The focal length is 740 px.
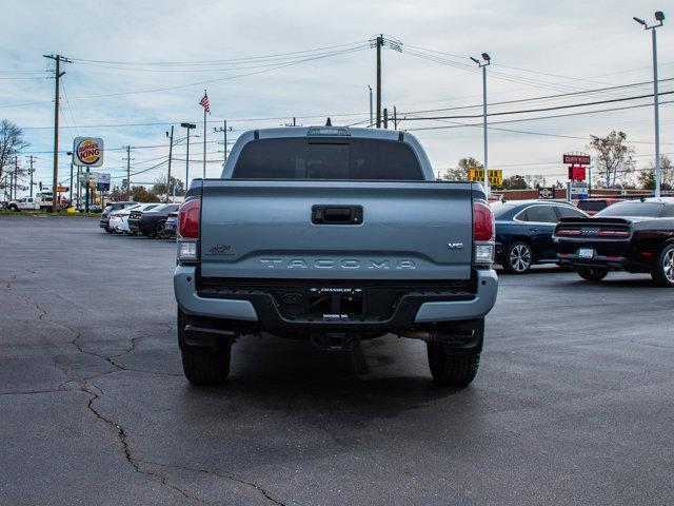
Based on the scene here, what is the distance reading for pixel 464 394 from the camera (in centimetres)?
556

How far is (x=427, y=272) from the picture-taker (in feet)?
16.3

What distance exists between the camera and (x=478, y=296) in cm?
501

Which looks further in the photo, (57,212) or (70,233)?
(57,212)

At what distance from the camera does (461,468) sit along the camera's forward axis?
3.95 metres

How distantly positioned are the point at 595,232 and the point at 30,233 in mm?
29944

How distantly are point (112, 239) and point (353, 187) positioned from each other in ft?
98.1

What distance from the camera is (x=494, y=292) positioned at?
5.05 metres

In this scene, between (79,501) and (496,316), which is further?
(496,316)

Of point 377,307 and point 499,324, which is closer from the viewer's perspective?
point 377,307

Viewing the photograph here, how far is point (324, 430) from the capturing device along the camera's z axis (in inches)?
182

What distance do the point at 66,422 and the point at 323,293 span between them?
1.86 m

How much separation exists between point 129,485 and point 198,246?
179cm

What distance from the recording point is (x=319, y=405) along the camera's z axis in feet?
17.2

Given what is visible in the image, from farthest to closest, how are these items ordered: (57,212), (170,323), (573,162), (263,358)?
(57,212) > (573,162) > (170,323) > (263,358)

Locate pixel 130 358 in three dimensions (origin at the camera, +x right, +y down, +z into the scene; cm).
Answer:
(-191, 98, 682)

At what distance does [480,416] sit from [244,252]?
193cm

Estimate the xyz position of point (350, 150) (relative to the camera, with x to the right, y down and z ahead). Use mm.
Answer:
(119, -925, 6645)

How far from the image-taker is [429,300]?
4957mm

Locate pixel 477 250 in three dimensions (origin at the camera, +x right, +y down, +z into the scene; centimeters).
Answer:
(96, -2, 503)

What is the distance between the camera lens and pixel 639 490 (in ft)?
12.0

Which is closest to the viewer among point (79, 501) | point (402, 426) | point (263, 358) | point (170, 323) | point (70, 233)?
point (79, 501)

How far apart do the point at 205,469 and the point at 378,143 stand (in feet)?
11.9
